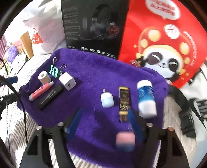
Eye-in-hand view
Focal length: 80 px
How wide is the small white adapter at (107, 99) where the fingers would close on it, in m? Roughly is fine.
Around 0.02 metres across.

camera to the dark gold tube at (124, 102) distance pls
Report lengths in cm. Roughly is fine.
Estimated at 15 centimetres.

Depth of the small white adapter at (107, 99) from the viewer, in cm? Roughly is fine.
That's 14 centimetres.

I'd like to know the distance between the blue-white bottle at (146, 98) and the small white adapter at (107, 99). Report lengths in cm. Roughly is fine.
Estimated: 7 centimetres.

